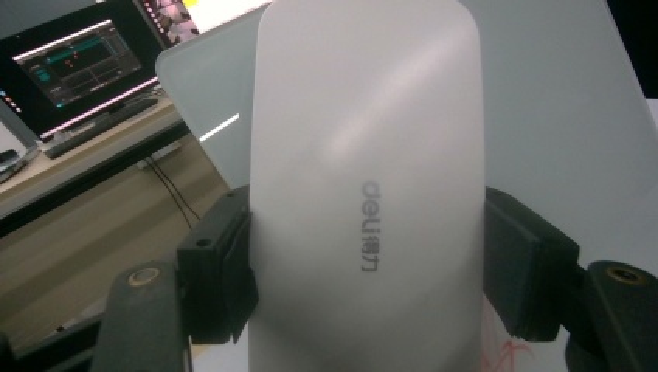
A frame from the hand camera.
Prompt: Which sits closer to the camera, the white eraser at [365, 192] or the spot at pixel [177, 143], in this frame?
Response: white eraser at [365, 192]

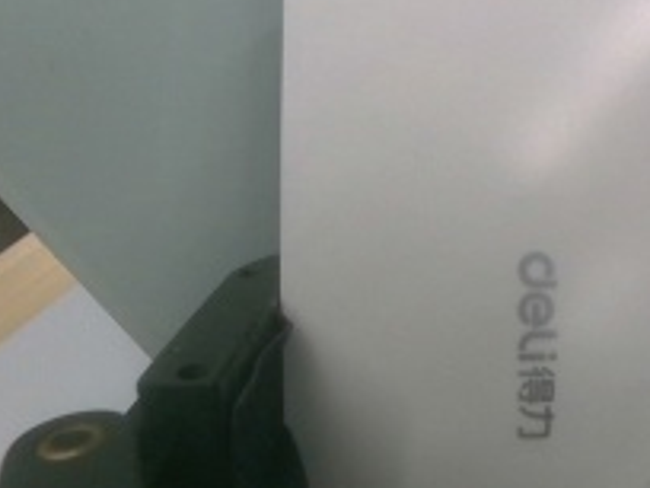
Prompt: Which sits closer to the camera, the eraser at [524, 240] or the board at [122, 113], in this frame?
Response: eraser

